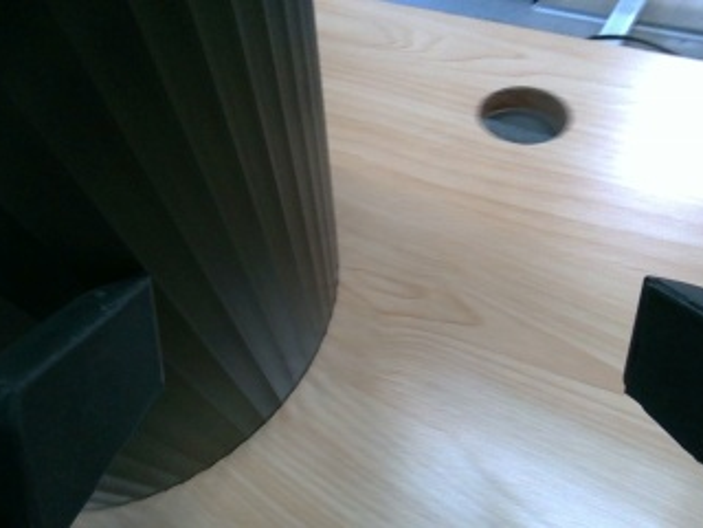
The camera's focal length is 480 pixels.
The direct distance between the surface at [179, 410] and the surface at [222, 460] works out to 5.7 centimeters.
distance from the surface at [376, 91] to the surface at [616, 392] is roughly 20.8 centimeters
The Euclidean distance from the surface at [589, 412] to the surface at [192, 361] measures 14.2 centimeters.
